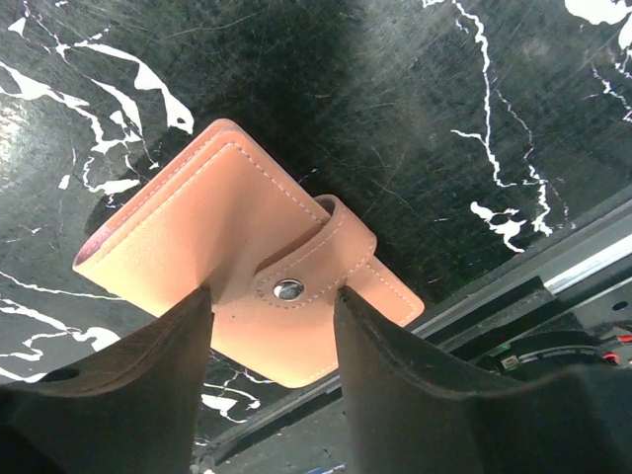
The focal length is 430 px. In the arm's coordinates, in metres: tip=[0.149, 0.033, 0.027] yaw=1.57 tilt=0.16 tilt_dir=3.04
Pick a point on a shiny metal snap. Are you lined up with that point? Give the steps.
Shiny metal snap: pixel (289, 288)
Where the gripper would land: (271, 296)
Offset right in the image ≈ 0.006 m
Offset up in the image ≈ 0.007 m
Image right, in the arm's axes = (cos(yaw), sin(yaw)) = (cos(1.57), sin(1.57)) = (0.001, 1.000)
Image up, in the arm's axes = (-sin(yaw), cos(yaw)) = (-1.000, 0.001)
Move = offset right × image right + offset up × image up = 0.006 × (0.001, 1.000) + 0.007 × (-1.000, 0.001) = (-0.007, 0.006) m
Goal = tip + move = (0.149, 0.033) + (-0.007, 0.006) = (0.142, 0.039) m
Distance to move = √((-0.007)² + 0.006²) = 0.009 m
Lined up (within 0.02 m)? 0.009 < 0.02, so yes
